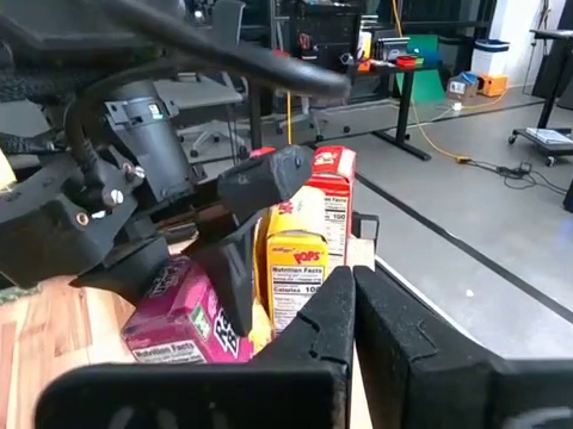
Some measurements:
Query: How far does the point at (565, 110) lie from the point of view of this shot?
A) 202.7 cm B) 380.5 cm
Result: B) 380.5 cm
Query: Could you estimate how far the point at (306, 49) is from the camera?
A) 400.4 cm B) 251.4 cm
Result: B) 251.4 cm
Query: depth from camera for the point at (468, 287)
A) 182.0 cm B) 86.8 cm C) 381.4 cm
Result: A) 182.0 cm
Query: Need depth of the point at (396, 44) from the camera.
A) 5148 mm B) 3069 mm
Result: B) 3069 mm
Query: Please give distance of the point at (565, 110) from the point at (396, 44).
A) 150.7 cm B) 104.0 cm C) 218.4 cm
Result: C) 218.4 cm
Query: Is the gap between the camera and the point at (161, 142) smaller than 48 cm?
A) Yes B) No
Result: A) Yes
